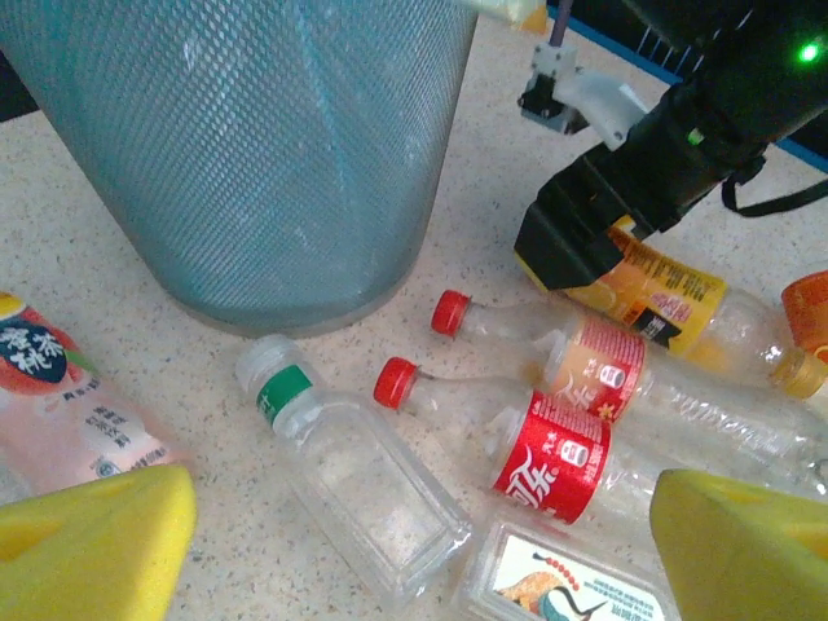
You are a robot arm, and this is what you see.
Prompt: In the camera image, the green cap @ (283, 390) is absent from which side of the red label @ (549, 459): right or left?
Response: right

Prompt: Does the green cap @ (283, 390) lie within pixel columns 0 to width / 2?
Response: yes

